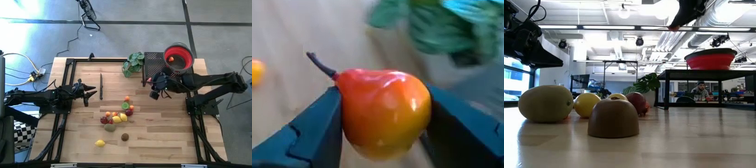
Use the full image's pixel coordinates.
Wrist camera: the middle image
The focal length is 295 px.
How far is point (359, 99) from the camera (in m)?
0.092
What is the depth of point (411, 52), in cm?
42.9
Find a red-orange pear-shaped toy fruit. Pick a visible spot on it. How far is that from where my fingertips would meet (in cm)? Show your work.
Where the fingertips would meet: pixel (388, 96), depth: about 10.9 cm
Red-orange pear-shaped toy fruit: pixel (381, 111), depth: about 8.7 cm
Forward = object depth - fingertip depth = 8.7 - 10.9 = -2.2 cm
Right of the fingertips: about -0.4 cm
Down from the fingertips: about 0.1 cm
Distance = sqrt(forward^2 + right^2 + down^2) = sqrt((-2.2)^2 + (-0.4)^2 + 0.1^2) = 2.2 cm
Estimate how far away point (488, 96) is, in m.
0.259
